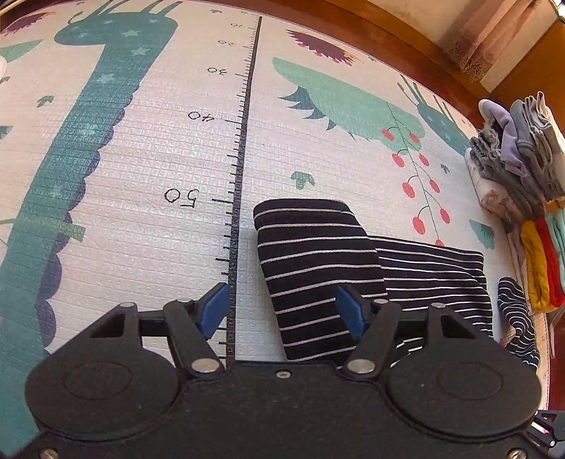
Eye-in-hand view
Query: Can you see whether the play mat located at (141,177) or pixel (441,277) is farther from the camera?
Result: pixel (441,277)
Query: Tell me if pixel (201,286) is nearer to the camera than 11 cm. Yes or no?
Result: no
Query: Could you tell me how far apart pixel (132,211) and the play mat located at (141,177) really are?
Result: about 3.3 cm
Query: What distance is pixel (316,129) from the camera at?
Result: about 30.5 cm
Query: Looking at this photo, would you say pixel (132,211) is nearer to the camera than pixel (144,322)? Yes or no?
Result: no
